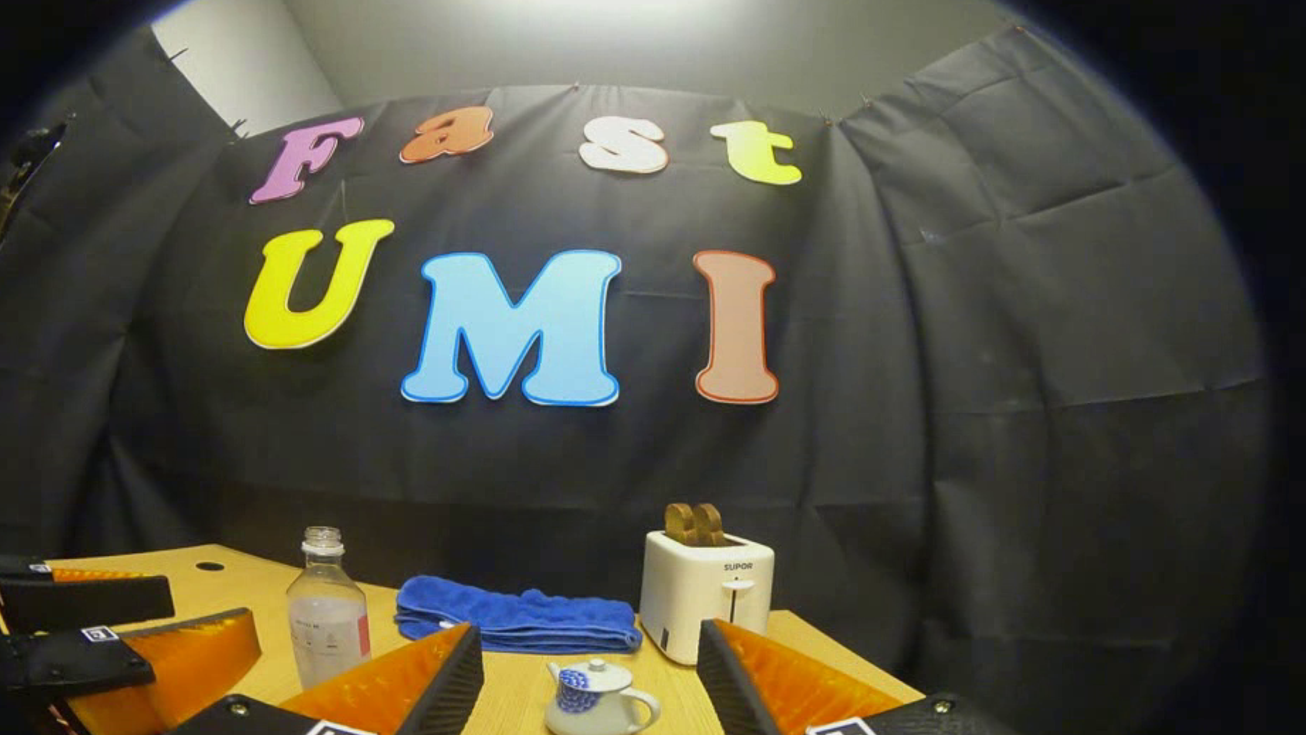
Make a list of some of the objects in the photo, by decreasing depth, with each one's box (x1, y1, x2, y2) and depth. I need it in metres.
1. orange letter a: [400, 106, 493, 165], 0.844 m
2. blue letter M: [401, 250, 621, 406], 0.732 m
3. yellow letter U: [244, 219, 394, 349], 0.675 m
4. blue towel: [394, 576, 642, 654], 0.538 m
5. white toaster: [638, 531, 774, 665], 0.474 m
6. clear plastic bottle: [286, 526, 370, 690], 0.238 m

